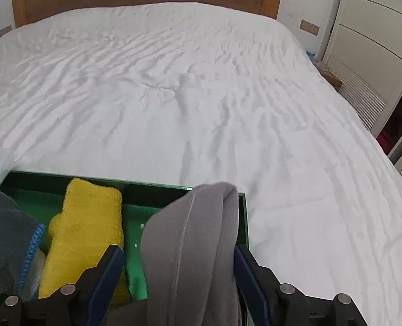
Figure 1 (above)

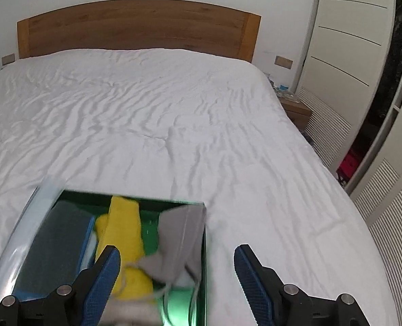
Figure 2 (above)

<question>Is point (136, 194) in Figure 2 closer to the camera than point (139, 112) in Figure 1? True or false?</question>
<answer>false</answer>
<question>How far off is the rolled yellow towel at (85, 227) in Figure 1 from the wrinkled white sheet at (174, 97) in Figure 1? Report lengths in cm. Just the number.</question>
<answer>21.9</answer>
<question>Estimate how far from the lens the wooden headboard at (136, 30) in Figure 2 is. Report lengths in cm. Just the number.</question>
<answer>99.9</answer>
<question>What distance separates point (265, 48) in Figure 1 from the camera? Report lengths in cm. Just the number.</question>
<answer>62.8</answer>
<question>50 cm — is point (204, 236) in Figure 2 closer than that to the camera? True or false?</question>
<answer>true</answer>
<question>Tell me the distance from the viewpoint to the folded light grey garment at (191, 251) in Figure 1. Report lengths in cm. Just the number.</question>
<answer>9.5</answer>
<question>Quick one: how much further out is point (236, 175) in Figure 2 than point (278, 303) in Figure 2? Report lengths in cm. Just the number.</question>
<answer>35.2</answer>
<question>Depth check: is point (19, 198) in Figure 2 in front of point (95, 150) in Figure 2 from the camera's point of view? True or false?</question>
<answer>true</answer>
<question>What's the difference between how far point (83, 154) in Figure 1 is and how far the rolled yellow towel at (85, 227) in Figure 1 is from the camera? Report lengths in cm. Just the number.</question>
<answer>6.9</answer>
